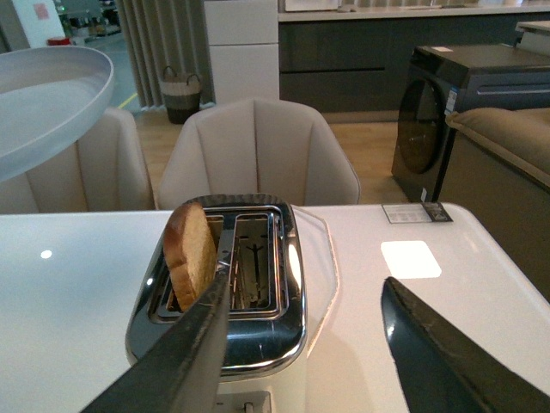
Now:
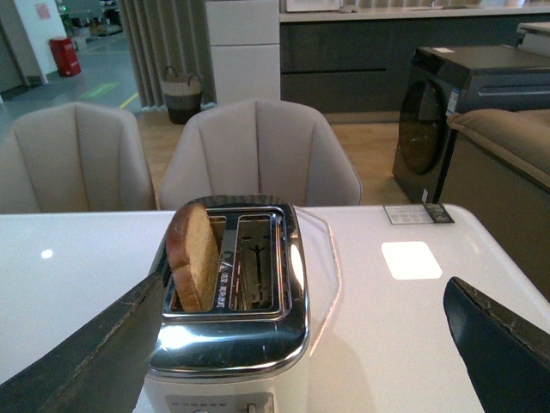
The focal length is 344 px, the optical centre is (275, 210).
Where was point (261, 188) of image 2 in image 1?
[260, 187]
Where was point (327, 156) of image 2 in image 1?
[326, 155]
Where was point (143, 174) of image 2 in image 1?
[141, 173]
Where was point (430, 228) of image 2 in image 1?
[428, 227]
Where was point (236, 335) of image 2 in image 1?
[233, 335]
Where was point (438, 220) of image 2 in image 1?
[437, 219]
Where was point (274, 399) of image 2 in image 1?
[271, 398]
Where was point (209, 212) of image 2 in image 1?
[206, 212]
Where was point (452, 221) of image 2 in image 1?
[450, 220]
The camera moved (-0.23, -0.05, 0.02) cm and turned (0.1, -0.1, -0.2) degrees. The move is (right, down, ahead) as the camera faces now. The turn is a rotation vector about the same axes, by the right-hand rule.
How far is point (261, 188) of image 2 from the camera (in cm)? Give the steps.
Match in image 1: (260, 187)
Lens distortion: small
Without the rotation = (260, 187) rotated by (-0.1, 0.1, 0.2) degrees = (261, 188)
Disparity in x = 261 − 261 = 0 px, too small to triangulate
Estimated depth ≈ 93.1 cm
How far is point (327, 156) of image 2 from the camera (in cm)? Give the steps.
Match in image 1: (326, 155)
Lens distortion: small
Without the rotation = (326, 155) rotated by (-0.1, 0.1, 0.2) degrees = (327, 156)
Disparity in x = 327 − 327 = 0 px, too small to triangulate
Estimated depth ≈ 85.2 cm
